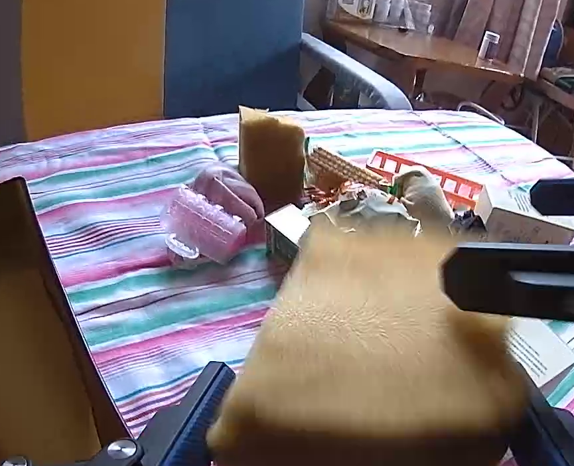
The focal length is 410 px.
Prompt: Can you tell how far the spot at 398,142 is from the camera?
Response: 53.8 centimetres

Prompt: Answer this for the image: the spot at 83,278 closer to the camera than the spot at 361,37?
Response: Yes

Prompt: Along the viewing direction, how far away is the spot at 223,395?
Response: 10.3 centimetres

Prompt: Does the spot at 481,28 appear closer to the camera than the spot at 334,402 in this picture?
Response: No

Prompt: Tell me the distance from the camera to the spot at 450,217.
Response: 33.0 centimetres

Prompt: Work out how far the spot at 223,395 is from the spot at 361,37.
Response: 116.6 centimetres

